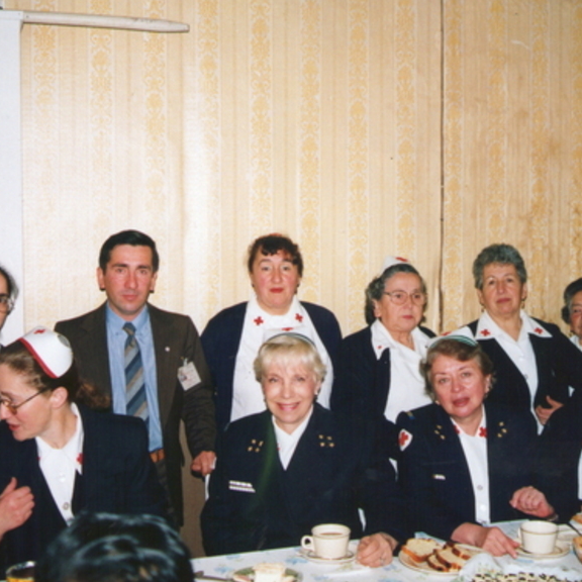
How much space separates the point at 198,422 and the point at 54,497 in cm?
115

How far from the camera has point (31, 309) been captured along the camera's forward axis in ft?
12.6

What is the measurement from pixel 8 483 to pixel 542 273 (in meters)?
3.64

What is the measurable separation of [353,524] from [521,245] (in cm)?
278

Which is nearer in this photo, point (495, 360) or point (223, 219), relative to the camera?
point (495, 360)

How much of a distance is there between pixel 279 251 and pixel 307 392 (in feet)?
3.47

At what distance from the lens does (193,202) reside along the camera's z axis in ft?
13.3

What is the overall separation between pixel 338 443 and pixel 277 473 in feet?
0.80

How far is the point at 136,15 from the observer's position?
12.9 ft

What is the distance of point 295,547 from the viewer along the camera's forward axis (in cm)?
209

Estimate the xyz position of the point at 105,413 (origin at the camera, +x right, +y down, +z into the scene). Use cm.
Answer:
(-60, 40, 231)

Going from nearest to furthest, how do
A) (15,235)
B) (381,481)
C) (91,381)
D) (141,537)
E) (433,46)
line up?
1. (141,537)
2. (381,481)
3. (91,381)
4. (15,235)
5. (433,46)

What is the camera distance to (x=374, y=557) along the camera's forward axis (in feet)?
6.26

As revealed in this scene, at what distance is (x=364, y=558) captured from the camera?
191cm

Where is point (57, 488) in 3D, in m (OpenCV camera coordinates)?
(-0.69, 0.58, 2.10)

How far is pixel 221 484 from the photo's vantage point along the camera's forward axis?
94.0 inches

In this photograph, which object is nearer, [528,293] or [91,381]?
[91,381]

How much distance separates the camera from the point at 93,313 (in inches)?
127

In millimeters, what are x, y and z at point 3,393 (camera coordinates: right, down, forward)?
(-844, 301, 2086)

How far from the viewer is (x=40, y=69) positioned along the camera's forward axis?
150 inches

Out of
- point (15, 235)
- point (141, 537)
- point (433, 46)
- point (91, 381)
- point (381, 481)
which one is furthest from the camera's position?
point (433, 46)

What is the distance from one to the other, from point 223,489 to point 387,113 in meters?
2.75

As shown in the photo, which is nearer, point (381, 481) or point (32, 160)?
point (381, 481)
